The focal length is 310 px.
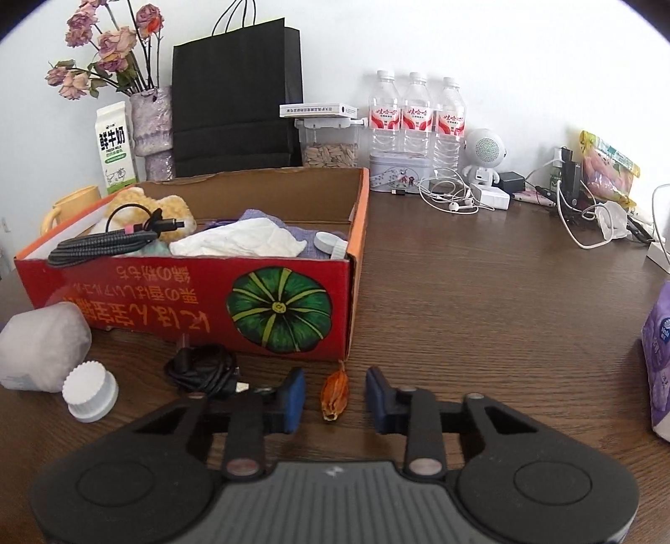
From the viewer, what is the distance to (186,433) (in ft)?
0.212

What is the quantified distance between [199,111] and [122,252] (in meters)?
0.477

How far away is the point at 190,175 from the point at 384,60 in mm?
456

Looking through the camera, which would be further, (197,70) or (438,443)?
(197,70)

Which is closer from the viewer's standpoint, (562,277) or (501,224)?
(562,277)

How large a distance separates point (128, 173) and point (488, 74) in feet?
2.558

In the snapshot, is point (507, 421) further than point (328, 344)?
No

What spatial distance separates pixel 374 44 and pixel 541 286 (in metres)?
0.543

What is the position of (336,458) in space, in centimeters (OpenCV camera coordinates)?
(0.0, 7.5, 13.6)

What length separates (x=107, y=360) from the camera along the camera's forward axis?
0.592ft

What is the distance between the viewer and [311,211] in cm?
36.2

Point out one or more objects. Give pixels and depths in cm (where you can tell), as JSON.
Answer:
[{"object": "wooden table", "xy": [480, 293], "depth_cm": 25.0}, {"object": "bundled black cable", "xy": [204, 372]}, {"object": "small dried orange bud", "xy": [335, 392], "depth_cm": 15.5}]

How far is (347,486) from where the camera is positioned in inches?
1.99

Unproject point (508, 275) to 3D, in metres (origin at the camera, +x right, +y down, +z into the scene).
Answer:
(0.172, -0.027, 0.277)

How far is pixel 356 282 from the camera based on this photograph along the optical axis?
16.6 centimetres

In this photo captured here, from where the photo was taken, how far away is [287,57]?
0.409 meters

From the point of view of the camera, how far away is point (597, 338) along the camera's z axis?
0.643ft

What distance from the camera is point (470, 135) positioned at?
500 mm
